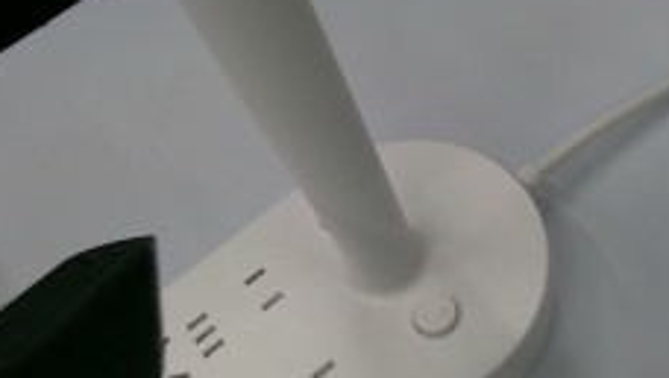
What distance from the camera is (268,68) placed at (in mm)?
126

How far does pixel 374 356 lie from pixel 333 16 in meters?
0.20

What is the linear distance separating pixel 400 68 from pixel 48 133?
0.645 feet

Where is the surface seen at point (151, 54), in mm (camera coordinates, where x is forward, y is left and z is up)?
(369, 103, 76)

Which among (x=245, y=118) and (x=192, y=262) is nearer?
(x=192, y=262)

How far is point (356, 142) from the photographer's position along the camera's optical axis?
150 mm

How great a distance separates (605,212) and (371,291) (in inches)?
3.66

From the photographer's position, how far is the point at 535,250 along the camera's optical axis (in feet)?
0.63

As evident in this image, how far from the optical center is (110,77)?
369mm

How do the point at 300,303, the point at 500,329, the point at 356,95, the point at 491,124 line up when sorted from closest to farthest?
the point at 500,329, the point at 300,303, the point at 491,124, the point at 356,95

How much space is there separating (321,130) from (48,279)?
72 mm

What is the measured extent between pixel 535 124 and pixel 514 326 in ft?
0.35

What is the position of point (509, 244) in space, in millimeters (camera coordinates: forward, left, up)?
(197, -55, -18)

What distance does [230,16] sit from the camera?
0.382 feet

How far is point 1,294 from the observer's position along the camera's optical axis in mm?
299

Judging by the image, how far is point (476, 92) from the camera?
27.8cm

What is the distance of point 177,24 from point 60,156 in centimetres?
10.1

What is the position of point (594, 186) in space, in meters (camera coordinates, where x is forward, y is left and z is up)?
(0.233, -0.097, 0.001)

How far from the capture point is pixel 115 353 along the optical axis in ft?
0.26

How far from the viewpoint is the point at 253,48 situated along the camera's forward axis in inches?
4.80

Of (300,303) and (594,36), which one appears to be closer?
(300,303)

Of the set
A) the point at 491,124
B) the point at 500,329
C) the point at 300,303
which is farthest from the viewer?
the point at 491,124

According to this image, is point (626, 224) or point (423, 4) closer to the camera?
point (626, 224)
